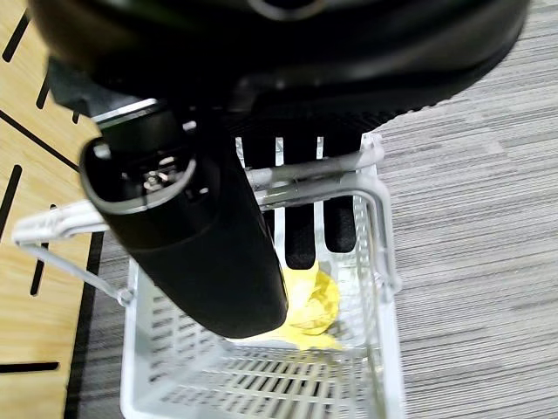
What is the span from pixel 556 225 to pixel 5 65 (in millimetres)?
1261

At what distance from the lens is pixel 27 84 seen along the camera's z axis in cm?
57.9

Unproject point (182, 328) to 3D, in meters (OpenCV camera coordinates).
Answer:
(-0.122, 0.139, 0.334)

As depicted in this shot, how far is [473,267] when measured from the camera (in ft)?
1.922

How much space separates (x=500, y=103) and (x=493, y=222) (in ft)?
1.354

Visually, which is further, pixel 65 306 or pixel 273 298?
pixel 65 306

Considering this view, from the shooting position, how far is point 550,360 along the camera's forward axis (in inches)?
19.39

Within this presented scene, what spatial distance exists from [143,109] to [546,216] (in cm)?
86.4

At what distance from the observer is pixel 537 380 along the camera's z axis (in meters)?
0.483

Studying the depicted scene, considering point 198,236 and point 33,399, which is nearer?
point 198,236

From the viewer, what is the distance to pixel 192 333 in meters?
0.344

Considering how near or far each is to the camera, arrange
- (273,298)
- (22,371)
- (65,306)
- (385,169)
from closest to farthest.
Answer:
(273,298), (22,371), (65,306), (385,169)

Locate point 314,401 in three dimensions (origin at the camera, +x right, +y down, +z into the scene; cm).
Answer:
(3.8, 19.6, 28.2)

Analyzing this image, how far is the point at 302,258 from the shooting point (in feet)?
0.413

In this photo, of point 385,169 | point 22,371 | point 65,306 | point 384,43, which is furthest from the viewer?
point 385,169

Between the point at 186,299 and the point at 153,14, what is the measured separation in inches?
2.64

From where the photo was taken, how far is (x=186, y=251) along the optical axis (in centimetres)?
6.4

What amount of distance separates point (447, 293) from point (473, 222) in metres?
0.195

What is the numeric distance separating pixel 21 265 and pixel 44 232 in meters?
0.455

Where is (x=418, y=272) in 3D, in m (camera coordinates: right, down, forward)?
(0.318, 0.122, 0.596)

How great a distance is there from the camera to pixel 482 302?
0.553m

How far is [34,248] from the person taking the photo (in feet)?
0.629

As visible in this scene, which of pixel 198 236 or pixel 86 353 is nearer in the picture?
pixel 198 236
